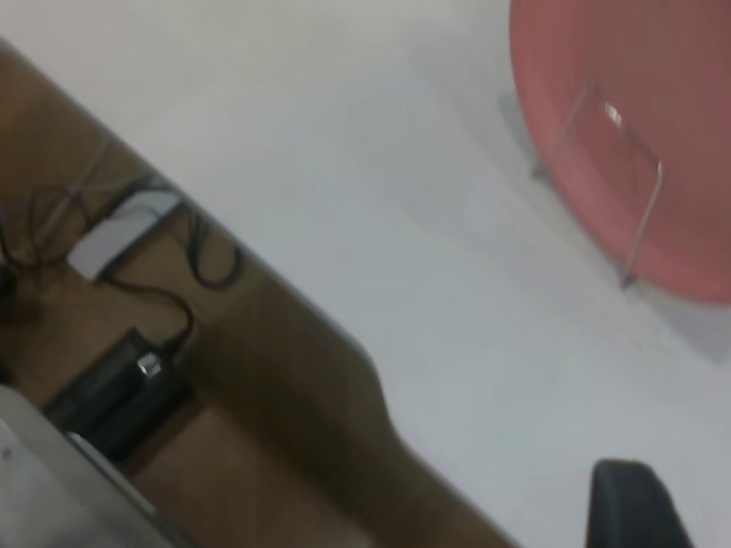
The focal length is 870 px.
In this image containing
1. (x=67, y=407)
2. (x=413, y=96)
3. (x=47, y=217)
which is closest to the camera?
(x=413, y=96)

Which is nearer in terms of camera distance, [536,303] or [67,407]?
[536,303]

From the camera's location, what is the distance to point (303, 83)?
21.32 inches

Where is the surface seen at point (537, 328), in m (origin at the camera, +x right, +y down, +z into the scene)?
(0.094, 0.030, 0.469)

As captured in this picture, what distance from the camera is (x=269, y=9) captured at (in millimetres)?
566

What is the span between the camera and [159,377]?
1382 millimetres

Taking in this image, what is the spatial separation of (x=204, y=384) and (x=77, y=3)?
0.94m

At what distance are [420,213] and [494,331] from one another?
0.273ft

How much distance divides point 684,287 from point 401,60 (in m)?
0.23

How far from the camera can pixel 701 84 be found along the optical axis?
1.211ft

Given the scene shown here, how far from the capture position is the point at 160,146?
527mm

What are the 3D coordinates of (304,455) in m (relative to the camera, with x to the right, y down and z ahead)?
(-0.097, 0.291, 1.378)

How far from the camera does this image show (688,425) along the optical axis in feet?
1.45

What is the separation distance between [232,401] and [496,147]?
0.99 meters

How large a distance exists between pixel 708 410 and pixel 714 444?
0.059 feet

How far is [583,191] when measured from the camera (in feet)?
1.57

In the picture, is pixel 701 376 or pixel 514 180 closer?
pixel 701 376

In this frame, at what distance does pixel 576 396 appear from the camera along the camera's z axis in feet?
1.48

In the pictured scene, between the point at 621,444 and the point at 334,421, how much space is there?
98.3 cm

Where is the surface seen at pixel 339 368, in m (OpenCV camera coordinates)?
(-0.044, 0.157, 1.429)

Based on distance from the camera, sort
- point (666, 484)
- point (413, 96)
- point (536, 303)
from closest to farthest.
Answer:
point (666, 484), point (536, 303), point (413, 96)

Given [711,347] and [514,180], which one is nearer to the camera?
[711,347]

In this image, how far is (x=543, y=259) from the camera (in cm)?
48.6
